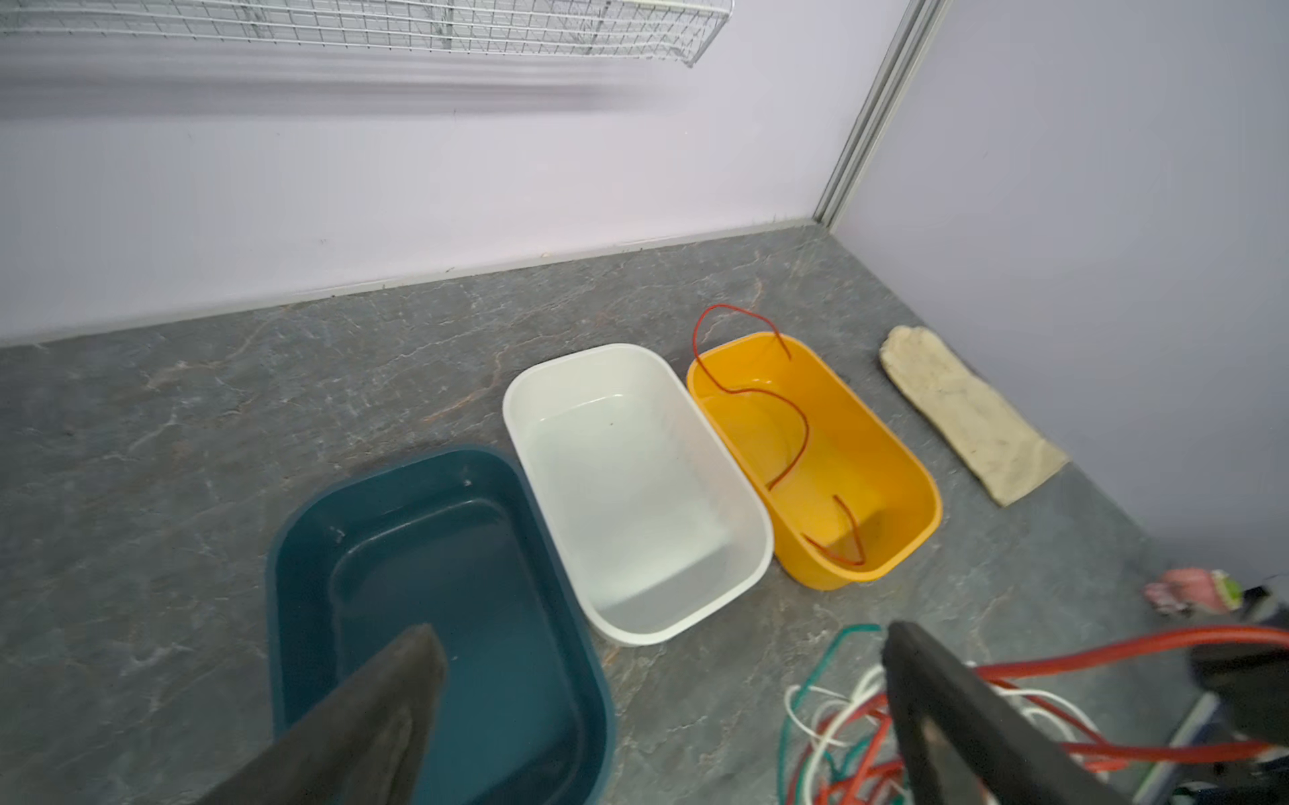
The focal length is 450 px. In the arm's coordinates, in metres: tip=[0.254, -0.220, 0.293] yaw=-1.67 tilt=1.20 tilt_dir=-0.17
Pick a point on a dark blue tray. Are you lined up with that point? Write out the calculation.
Dark blue tray: pixel (423, 543)
Where the gripper would land, going straight down: (574, 774)
Offset right in the image: about -0.135 m
Offset up in the image: about 0.137 m
Image right, in the arm's axes = (cos(yaw), sin(yaw)) = (cos(-1.67), sin(-1.67)) = (-0.099, -0.995)
Image up, in the arm's axes = (-sin(yaw), cos(yaw)) = (0.995, -0.099)
Move = offset right * image right + offset up * image up = -0.135 * (-0.099, -0.995) + 0.137 * (0.995, -0.099) = (0.150, 0.121) m
Goal = tip + move = (0.254, -0.220) + (0.150, 0.121) = (0.404, -0.099) m
Distance to move = sqrt(0.150^2 + 0.121^2) = 0.193 m
Lined up (within 0.02 m)? 0.193 >= 0.02, so no
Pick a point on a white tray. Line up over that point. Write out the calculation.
White tray: pixel (655, 515)
Where the gripper would land, going straight down: (574, 774)
Offset right in the image: about 0.057 m
Offset up in the image: about 0.177 m
Image right, in the arm's axes = (cos(yaw), sin(yaw)) = (cos(-1.67), sin(-1.67)) = (-0.099, -0.995)
Image up, in the arm's axes = (-sin(yaw), cos(yaw)) = (0.995, -0.099)
Move = offset right * image right + offset up * image up = 0.057 * (-0.099, -0.995) + 0.177 * (0.995, -0.099) = (0.170, -0.074) m
Goal = tip + move = (0.254, -0.220) + (0.170, -0.074) = (0.424, -0.294) m
Distance to move = sqrt(0.170^2 + (-0.074)^2) = 0.185 m
Already lined up (within 0.02 m)? 0.185 >= 0.02, so no
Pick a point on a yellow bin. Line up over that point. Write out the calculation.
Yellow bin: pixel (856, 465)
Where the gripper would land, going straight down: (574, 774)
Offset right in the image: about 0.272 m
Offset up in the image: about 0.244 m
Image right, in the arm's axes = (cos(yaw), sin(yaw)) = (cos(-1.67), sin(-1.67)) = (-0.099, -0.995)
Image up, in the arm's axes = (-sin(yaw), cos(yaw)) = (0.995, -0.099)
Move = offset right * image right + offset up * image up = 0.272 * (-0.099, -0.995) + 0.244 * (0.995, -0.099) = (0.216, -0.295) m
Goal = tip + move = (0.254, -0.220) + (0.216, -0.295) = (0.470, -0.515) m
Distance to move = sqrt(0.216^2 + (-0.295)^2) = 0.366 m
Already lined up (within 0.02 m)? 0.366 >= 0.02, so no
